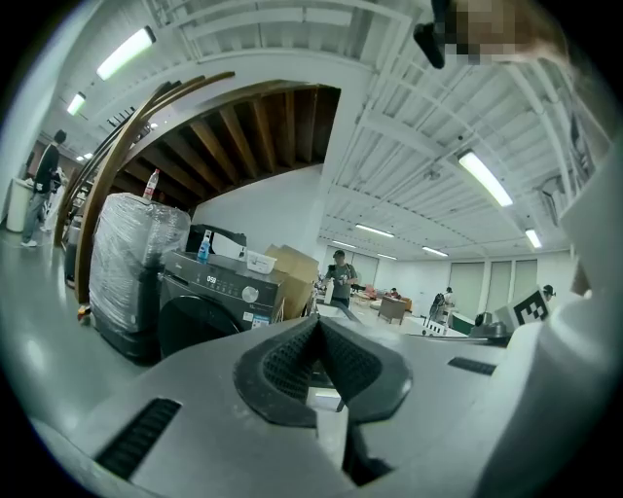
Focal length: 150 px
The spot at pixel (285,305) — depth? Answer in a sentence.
In camera coordinates, the spot at pixel (285,305) has a depth of 129.6 cm.
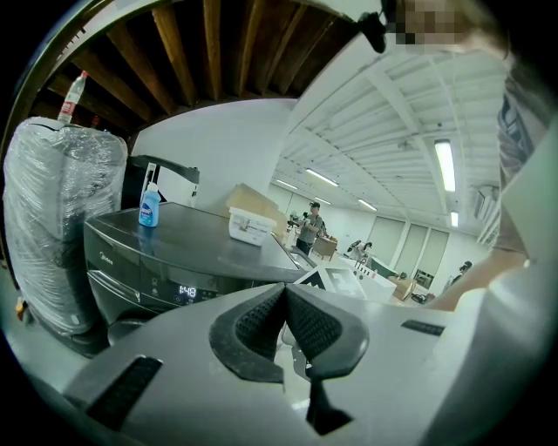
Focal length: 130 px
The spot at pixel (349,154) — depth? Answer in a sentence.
In camera coordinates, the spot at pixel (349,154) has a depth of 245.6 cm.
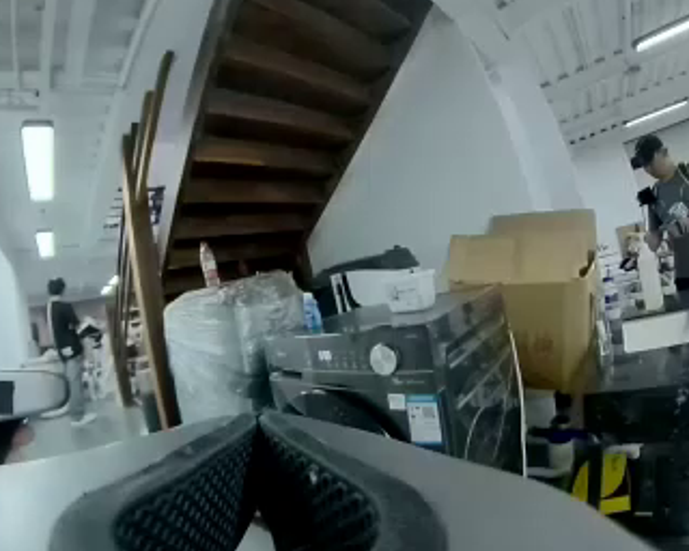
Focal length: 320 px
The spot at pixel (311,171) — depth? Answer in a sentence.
In camera coordinates, the spot at pixel (311,171) has a depth of 211.8 cm.
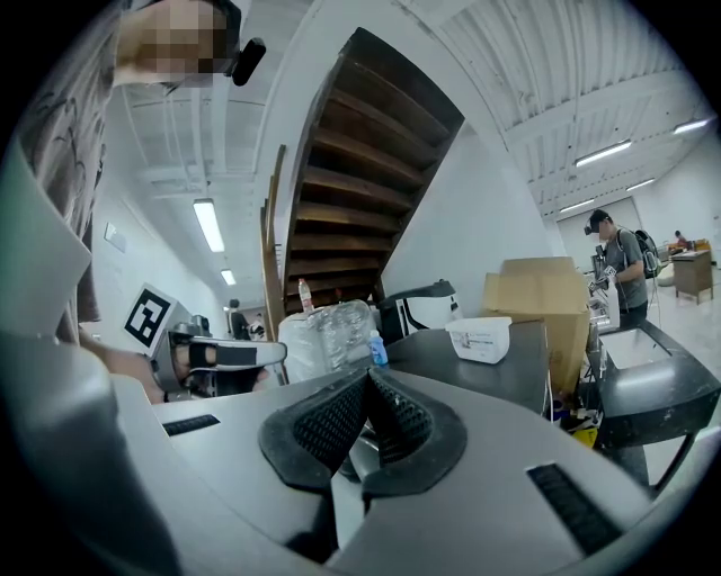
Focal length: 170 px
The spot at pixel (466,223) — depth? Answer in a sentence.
In camera coordinates, the spot at pixel (466,223) has a depth of 137.5 cm.
